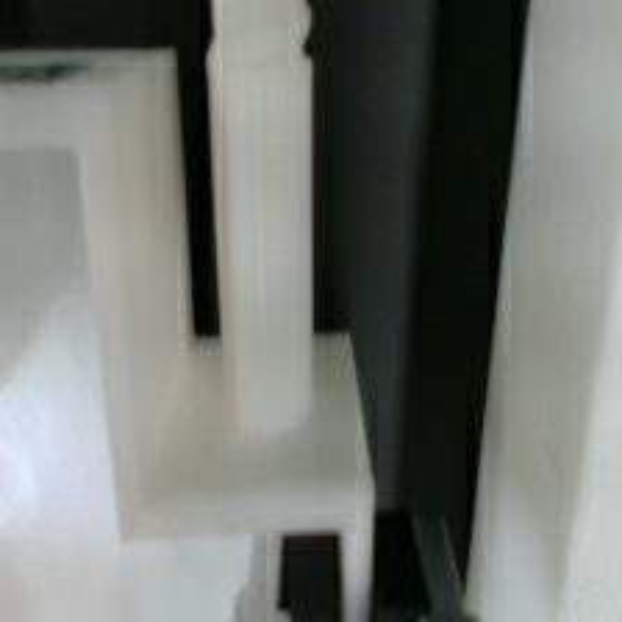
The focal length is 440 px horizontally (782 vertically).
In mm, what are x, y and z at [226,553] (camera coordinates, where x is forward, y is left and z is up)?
(92, 19, -29)

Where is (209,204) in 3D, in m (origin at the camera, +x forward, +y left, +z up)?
(0.080, 0.019, 0.010)

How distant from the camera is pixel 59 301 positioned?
0.082m

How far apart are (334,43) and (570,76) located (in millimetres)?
40

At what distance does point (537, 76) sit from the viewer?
81 mm

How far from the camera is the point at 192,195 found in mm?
79

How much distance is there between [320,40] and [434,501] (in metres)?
0.063

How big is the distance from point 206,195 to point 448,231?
0.047 m

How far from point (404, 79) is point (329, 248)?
0.075 ft

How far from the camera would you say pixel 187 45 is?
75 mm

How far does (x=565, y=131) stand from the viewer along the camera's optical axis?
7.5 centimetres

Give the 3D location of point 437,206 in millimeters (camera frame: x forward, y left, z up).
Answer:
(87, -24, 11)

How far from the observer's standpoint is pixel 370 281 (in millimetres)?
89

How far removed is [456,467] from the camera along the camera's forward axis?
10.0 centimetres

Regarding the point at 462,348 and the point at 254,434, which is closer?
the point at 254,434

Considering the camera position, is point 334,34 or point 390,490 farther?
point 390,490

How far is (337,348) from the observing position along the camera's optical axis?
0.083 metres

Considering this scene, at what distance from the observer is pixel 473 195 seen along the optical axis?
87 millimetres

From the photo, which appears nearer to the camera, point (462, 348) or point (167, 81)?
point (167, 81)
